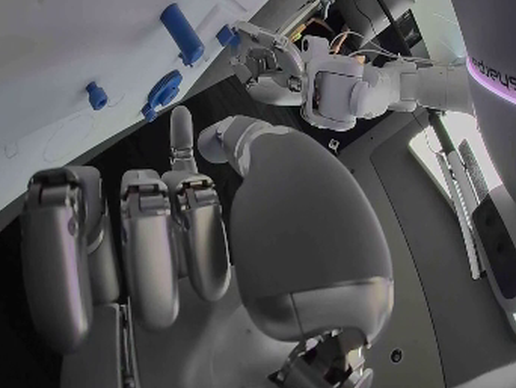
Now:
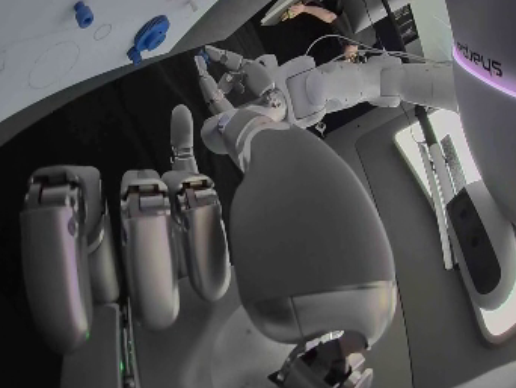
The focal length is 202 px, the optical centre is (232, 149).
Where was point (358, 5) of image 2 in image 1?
[362, 21]
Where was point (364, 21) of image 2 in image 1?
[369, 34]
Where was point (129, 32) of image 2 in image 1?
[142, 93]
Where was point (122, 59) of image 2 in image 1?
[137, 117]
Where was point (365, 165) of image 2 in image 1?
[382, 177]
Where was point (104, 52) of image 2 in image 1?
[118, 115]
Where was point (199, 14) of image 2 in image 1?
[210, 60]
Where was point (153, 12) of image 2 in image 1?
[165, 71]
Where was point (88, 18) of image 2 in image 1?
[103, 100]
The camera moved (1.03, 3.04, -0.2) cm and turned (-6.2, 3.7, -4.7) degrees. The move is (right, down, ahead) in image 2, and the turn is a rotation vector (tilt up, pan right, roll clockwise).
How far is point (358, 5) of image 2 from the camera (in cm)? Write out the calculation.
In image 1: (362, 21)
Lens distortion: too large to triangulate
Depth ≈ 131.3 cm
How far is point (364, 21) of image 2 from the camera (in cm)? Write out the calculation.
In image 1: (369, 34)
Lens distortion: too large to triangulate
Depth ≈ 133.8 cm
